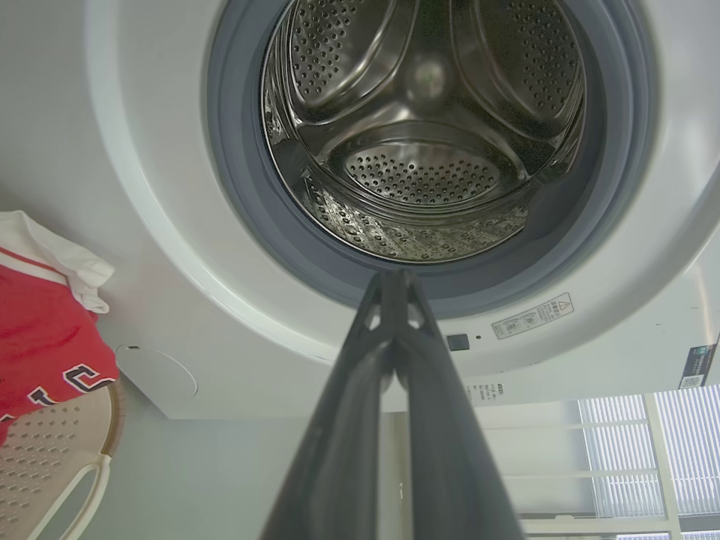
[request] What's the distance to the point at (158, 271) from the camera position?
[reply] 39.6 centimetres.
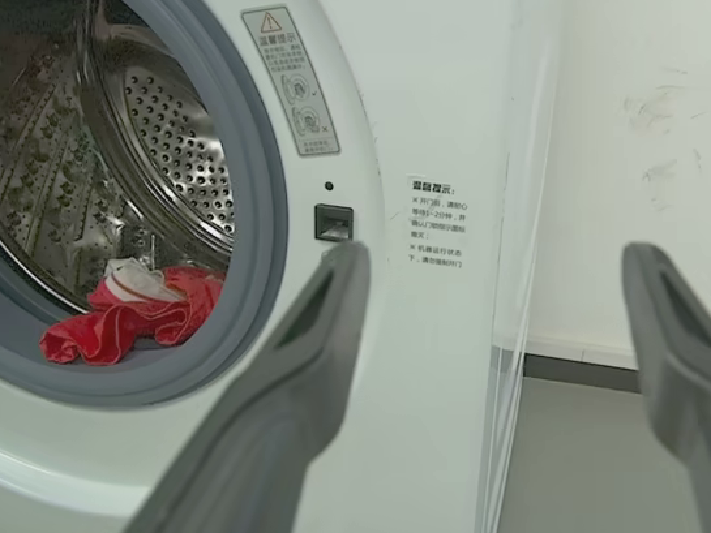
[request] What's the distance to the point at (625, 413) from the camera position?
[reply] 96.2 centimetres.
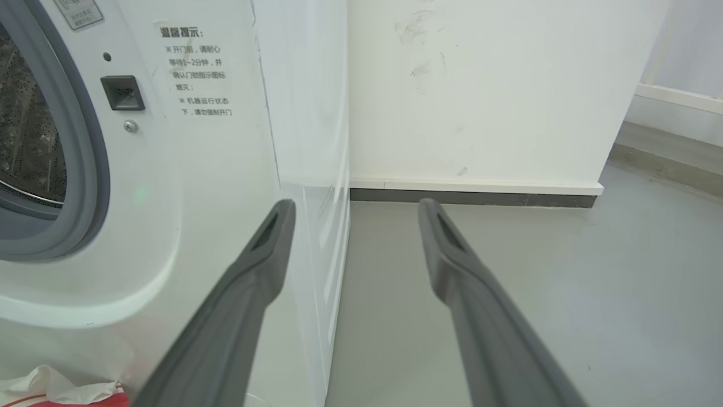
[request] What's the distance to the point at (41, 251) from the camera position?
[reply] 28.8 centimetres.
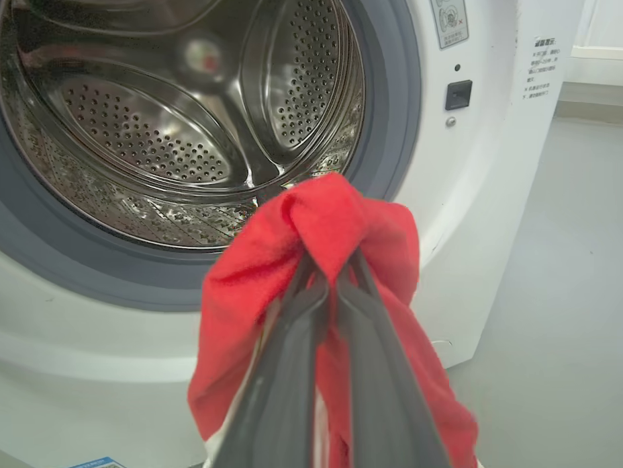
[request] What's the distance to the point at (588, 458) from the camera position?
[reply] 43.4 centimetres.
